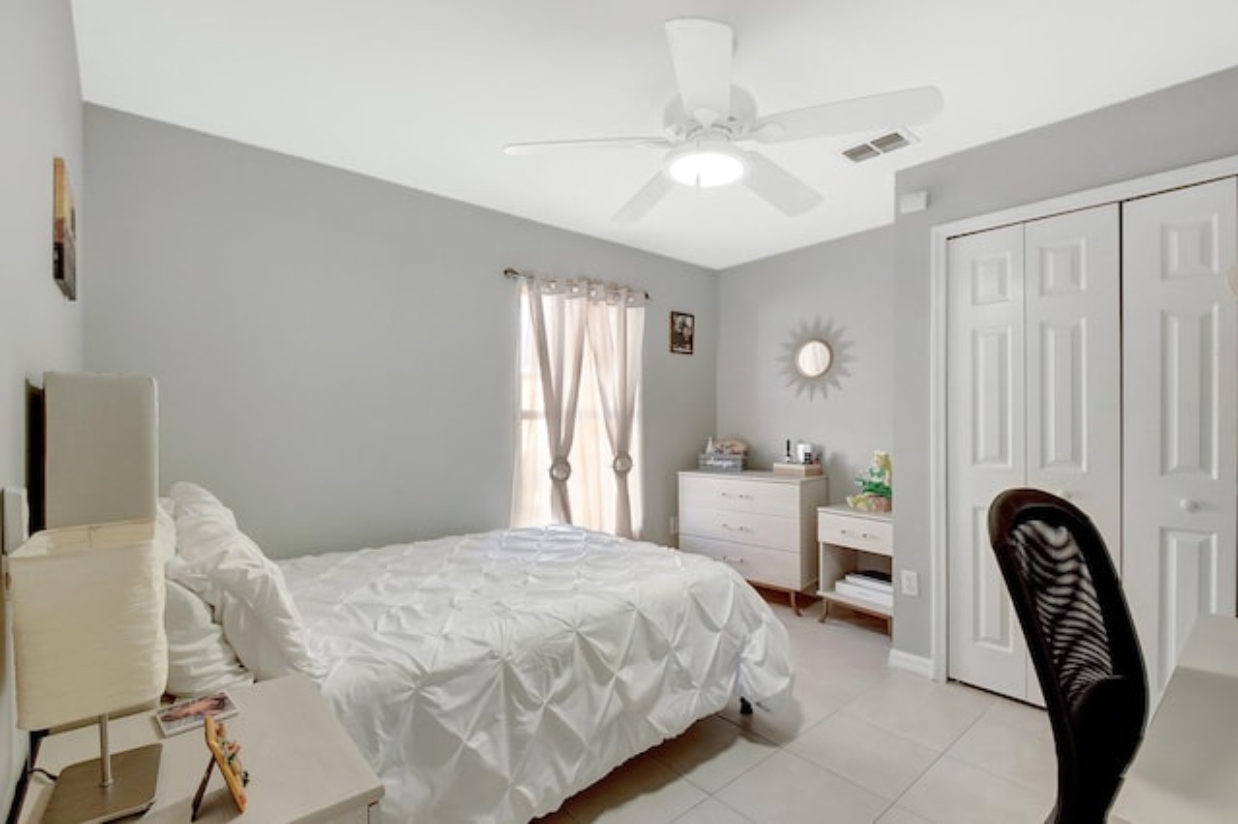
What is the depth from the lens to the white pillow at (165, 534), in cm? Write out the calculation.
Opposite edges: (166, 498), (166, 564)
True span across the line of sight ≈ 17.2 cm
Span in the image = 564 - 498 = 66 px
Focal length ≈ 570 px
Distance from the camera = focal length · true span / span in the image = 570 · 17.2 / 66 = 148.5 cm
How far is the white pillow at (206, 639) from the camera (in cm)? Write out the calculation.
Opposite edges: (177, 582), (177, 698)
True span across the line of sight ≈ 25.5 cm
Span in the image = 698 - 582 = 116 px
Distance from the camera = focal length · true span / span in the image = 570 · 25.5 / 116 = 125.3 cm
